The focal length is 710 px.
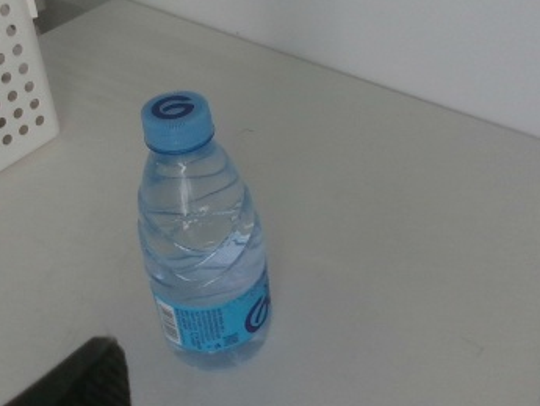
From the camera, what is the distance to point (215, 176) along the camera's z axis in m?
0.33

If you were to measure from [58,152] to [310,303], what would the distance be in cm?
26.9

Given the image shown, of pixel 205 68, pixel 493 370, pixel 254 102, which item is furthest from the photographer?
pixel 205 68

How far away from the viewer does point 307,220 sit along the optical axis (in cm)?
49.9

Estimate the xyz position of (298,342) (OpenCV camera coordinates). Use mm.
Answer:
(17, 82, 415)

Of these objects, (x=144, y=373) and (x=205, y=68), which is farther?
(x=205, y=68)

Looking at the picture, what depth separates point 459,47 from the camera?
55.1 cm

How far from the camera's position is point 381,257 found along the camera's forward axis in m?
0.46

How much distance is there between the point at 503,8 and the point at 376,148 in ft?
0.46

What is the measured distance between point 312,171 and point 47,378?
45.0 cm

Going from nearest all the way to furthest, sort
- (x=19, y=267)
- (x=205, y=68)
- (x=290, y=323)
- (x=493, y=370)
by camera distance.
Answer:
(x=493, y=370) < (x=290, y=323) < (x=19, y=267) < (x=205, y=68)

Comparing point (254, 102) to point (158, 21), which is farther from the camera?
point (158, 21)

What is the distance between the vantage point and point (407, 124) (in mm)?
583

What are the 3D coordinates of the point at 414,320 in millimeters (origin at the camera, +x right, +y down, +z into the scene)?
(86, 70, 422)

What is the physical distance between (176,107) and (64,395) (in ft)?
0.75

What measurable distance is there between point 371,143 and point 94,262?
0.23 m

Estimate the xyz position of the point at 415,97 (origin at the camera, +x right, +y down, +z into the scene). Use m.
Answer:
(0.127, -0.091, 0.613)

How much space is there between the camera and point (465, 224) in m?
0.48

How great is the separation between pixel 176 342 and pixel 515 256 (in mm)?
227

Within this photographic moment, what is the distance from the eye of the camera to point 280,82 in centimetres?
65.1

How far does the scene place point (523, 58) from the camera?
0.52 m

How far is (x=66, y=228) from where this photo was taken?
511mm

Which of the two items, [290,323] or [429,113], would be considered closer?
[290,323]
